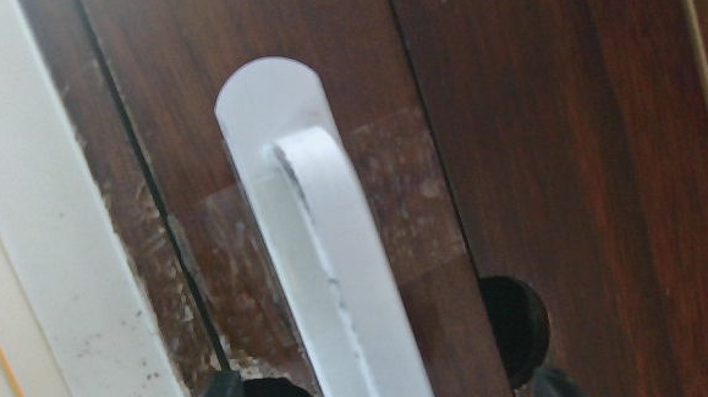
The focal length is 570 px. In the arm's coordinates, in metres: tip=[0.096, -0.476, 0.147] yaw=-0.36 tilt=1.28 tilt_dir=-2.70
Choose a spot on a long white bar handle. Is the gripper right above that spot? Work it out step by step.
Long white bar handle: pixel (301, 185)
Spot straight below the gripper: (386, 376)
Offset right in the picture ≈ -0.029 m
Offset up in the picture ≈ 0.055 m
Picture right, in the arm's axes = (cos(yaw), sin(yaw)) = (cos(-0.36), sin(-0.36)) = (0.936, -0.352)
Picture up, in the arm's axes = (-sin(yaw), cos(yaw)) = (0.352, 0.936)
Move = offset right · picture right + offset up · picture up = -0.029 · (0.936, -0.352) + 0.055 · (0.352, 0.936) = (-0.008, 0.062) m
Target = tip + move = (0.096, -0.476) + (-0.008, 0.062) = (0.088, -0.414) m
Distance to move = √((-0.008)² + 0.062²) = 0.063 m
Lined up (within 0.02 m)? 0.063 ≥ 0.02, so no
